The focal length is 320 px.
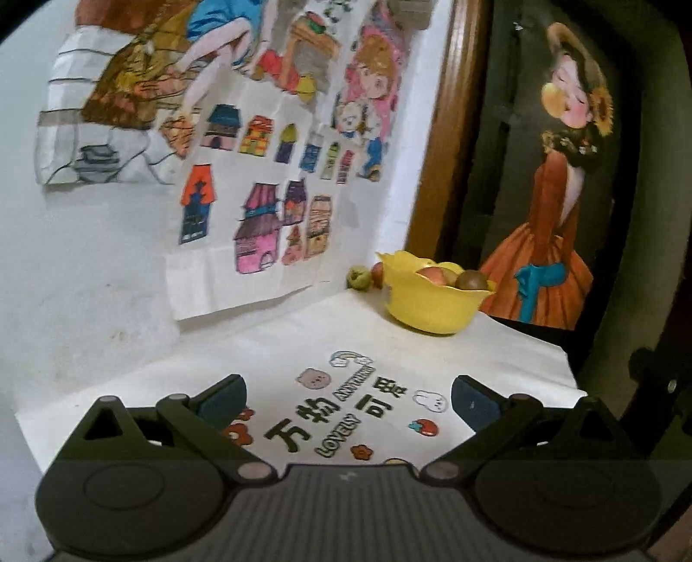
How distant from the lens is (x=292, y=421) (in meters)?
0.269

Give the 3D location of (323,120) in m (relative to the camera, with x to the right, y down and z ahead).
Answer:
(-0.037, -0.265, 0.424)

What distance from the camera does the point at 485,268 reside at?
3.249 ft

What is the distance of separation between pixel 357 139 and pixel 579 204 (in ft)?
3.127

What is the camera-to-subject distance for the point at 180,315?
0.971ft

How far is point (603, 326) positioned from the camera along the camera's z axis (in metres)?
1.286

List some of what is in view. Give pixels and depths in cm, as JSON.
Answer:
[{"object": "yellow bowl", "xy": [433, 303], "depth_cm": 48.7}, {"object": "wall", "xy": [87, 260], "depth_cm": 19.8}, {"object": "counter", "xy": [277, 346], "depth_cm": 39.3}]

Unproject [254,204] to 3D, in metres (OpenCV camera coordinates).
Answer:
(-0.112, -0.113, 0.363)

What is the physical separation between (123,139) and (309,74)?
0.898ft

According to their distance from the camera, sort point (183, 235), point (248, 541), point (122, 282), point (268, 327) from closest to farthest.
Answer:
1. point (248, 541)
2. point (122, 282)
3. point (183, 235)
4. point (268, 327)

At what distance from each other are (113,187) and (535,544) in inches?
12.07

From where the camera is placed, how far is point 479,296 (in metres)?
0.484

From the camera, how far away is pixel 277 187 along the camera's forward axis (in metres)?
0.385

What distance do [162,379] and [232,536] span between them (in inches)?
11.19

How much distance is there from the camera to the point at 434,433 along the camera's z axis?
292 mm

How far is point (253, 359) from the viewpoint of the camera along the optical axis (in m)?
0.349

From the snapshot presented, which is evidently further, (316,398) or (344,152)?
(344,152)

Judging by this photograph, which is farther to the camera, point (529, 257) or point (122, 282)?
point (529, 257)
